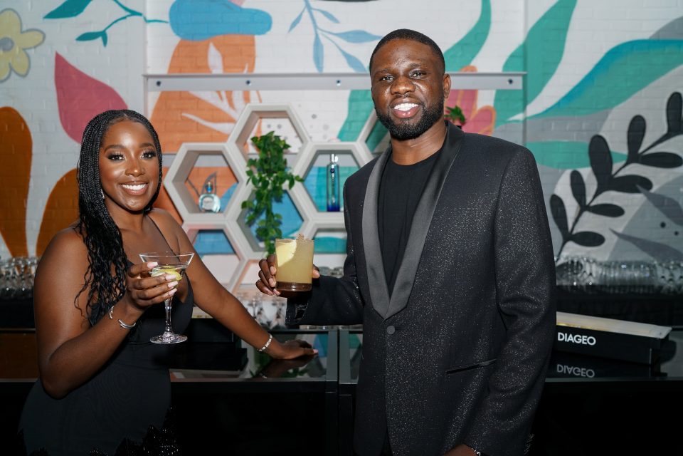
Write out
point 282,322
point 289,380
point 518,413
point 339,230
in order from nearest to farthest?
point 518,413, point 289,380, point 282,322, point 339,230

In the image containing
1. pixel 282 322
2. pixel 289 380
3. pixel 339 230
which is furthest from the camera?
pixel 339 230

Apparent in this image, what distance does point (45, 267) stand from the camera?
1522 millimetres

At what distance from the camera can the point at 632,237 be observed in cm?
464

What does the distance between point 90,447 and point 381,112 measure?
1.18 meters

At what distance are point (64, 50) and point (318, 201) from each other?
2.38 m

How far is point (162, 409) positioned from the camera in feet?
5.38

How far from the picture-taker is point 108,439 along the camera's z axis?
60.4 inches

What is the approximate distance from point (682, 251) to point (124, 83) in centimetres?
468

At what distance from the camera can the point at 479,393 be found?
137 cm

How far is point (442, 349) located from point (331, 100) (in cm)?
360

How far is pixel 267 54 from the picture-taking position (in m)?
4.72

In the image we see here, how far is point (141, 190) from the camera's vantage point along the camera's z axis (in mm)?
1696

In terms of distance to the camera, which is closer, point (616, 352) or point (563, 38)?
point (616, 352)

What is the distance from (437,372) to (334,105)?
142 inches

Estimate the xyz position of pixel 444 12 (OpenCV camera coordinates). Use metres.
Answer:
(0.84, -1.76, 4.71)

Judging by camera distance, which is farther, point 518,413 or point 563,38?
point 563,38

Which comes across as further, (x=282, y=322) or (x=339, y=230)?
(x=339, y=230)

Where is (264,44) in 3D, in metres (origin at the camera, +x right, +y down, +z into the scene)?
(-0.63, -1.50, 4.72)

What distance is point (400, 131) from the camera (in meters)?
1.54

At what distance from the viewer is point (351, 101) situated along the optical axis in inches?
185

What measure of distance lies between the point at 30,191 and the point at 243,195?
6.10 feet

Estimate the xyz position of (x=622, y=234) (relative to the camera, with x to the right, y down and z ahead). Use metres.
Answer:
(2.27, 0.05, 4.64)
